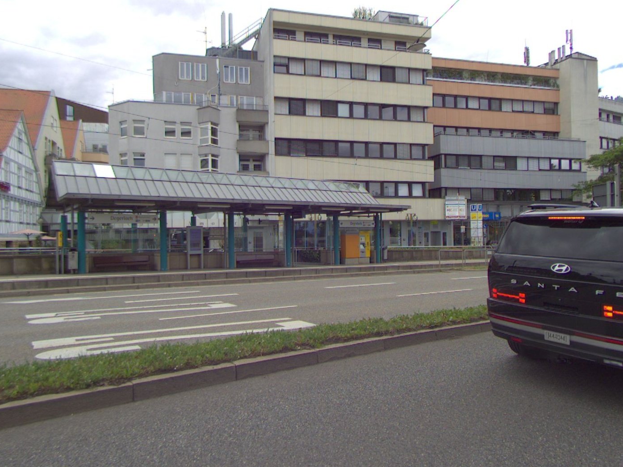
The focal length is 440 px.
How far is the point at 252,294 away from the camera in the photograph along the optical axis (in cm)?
1159

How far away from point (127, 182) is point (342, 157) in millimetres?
26766

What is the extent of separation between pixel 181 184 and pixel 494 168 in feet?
144

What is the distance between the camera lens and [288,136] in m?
42.1

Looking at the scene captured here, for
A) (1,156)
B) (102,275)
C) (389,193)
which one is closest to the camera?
(102,275)

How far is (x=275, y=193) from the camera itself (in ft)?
81.7

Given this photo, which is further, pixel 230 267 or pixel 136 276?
pixel 230 267

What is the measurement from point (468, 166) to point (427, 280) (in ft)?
138

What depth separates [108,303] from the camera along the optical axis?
1002 centimetres

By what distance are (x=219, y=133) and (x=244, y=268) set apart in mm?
24301

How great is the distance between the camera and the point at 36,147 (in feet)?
137

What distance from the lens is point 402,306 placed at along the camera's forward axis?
9.03 meters

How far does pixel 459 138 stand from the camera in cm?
5316

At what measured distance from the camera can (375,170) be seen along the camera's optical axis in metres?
44.9

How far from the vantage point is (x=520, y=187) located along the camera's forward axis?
6369 centimetres

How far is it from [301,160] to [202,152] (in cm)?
940

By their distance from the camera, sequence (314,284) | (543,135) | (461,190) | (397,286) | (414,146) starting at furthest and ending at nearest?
(543,135)
(461,190)
(414,146)
(314,284)
(397,286)

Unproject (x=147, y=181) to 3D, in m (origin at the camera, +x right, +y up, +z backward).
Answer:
(-8.00, 2.44, -20.91)

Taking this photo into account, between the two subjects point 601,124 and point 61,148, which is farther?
point 601,124

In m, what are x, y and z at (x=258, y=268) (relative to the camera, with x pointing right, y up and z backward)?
(-2.54, -1.58, -20.75)

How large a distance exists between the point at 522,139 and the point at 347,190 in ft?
121

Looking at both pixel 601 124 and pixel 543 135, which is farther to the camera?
pixel 601 124

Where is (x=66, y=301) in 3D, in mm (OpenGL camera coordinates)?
(-6040, -1612, -10531)
